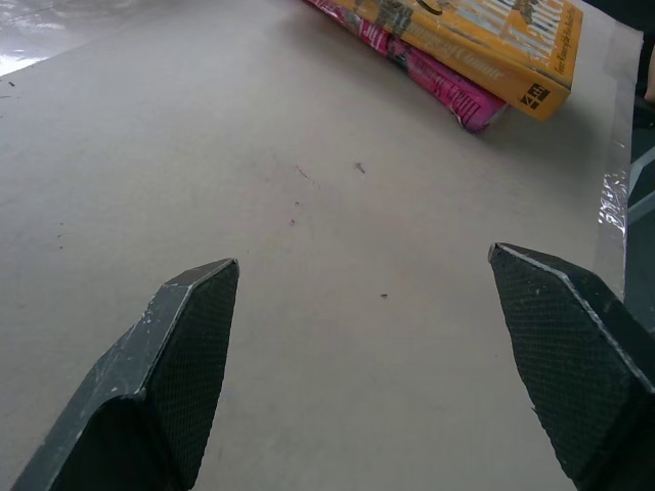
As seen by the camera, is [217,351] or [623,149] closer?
[217,351]

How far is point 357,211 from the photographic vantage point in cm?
21.7

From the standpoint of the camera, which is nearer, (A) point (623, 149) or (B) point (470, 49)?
(B) point (470, 49)

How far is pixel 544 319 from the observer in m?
0.078

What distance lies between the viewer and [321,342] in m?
0.170

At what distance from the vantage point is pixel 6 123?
0.597ft

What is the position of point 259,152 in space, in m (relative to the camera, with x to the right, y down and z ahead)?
(-0.037, -0.051, 0.218)

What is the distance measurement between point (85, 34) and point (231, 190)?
13.7 centimetres

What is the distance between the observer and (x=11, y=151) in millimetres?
175

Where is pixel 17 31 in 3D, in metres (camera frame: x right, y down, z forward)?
(-0.168, -0.118, 0.216)

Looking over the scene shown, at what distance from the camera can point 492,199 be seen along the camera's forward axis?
0.258m

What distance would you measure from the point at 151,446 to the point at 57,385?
0.319 feet

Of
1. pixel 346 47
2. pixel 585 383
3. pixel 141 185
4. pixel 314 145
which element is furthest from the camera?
pixel 346 47

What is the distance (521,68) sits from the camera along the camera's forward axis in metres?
0.250

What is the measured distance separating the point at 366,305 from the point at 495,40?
7.89 inches

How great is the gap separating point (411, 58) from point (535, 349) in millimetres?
252

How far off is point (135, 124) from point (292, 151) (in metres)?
0.082

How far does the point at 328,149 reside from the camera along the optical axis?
236mm

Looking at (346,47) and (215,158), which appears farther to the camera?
(346,47)

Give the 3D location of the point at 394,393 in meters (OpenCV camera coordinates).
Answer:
(0.028, 0.061, 0.166)

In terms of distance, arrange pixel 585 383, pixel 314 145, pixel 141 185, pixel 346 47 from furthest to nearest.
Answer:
pixel 346 47
pixel 314 145
pixel 141 185
pixel 585 383

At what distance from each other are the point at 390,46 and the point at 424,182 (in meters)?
0.109

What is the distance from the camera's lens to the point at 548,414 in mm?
77
